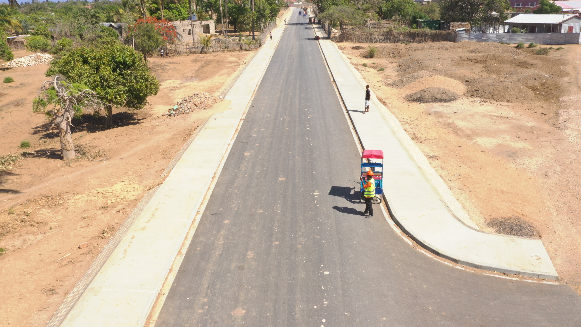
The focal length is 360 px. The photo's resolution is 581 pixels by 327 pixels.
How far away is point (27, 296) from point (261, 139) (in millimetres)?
10648

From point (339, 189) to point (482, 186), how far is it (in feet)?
16.4

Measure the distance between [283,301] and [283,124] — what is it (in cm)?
1205

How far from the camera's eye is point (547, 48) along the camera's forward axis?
1496 inches

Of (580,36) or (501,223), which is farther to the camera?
(580,36)

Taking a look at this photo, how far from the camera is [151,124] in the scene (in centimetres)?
2098

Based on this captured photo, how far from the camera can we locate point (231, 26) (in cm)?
7281

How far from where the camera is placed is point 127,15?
56.0m

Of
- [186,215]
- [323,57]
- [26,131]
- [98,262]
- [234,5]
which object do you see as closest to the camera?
[98,262]

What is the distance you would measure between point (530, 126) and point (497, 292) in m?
13.3

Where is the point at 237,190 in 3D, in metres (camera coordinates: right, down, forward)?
(-1.84, 0.95, 12.38)

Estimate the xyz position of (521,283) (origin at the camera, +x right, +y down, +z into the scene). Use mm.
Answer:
(5297, 2736, 8172)

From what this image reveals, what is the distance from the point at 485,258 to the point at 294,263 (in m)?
4.70

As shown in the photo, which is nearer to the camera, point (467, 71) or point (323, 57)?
point (467, 71)

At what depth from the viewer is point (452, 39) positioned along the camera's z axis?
47.8 meters

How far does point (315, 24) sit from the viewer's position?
75938 mm

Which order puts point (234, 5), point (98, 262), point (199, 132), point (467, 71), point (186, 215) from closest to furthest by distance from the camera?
1. point (98, 262)
2. point (186, 215)
3. point (199, 132)
4. point (467, 71)
5. point (234, 5)

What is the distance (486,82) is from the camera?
972 inches

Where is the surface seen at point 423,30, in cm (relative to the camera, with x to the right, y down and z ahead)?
(1791, -1787, 4800)

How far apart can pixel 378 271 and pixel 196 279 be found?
14.2ft

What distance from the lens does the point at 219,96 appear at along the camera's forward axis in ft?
81.6

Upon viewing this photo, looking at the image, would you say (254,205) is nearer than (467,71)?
Yes

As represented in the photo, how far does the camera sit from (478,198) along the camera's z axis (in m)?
11.7
